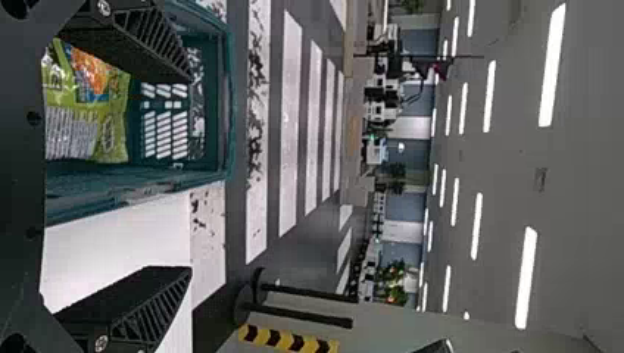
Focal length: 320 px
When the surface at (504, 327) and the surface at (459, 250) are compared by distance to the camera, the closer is the surface at (504, 327).
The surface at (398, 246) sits 14.06 m from the camera.
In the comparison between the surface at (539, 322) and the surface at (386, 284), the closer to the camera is the surface at (539, 322).
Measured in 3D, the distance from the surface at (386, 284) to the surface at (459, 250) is 3.68 m.
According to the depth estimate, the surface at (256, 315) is 2.61 m from the camera.
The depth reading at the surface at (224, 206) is 2.19 m.
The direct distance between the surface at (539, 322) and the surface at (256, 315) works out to 2.93 m.
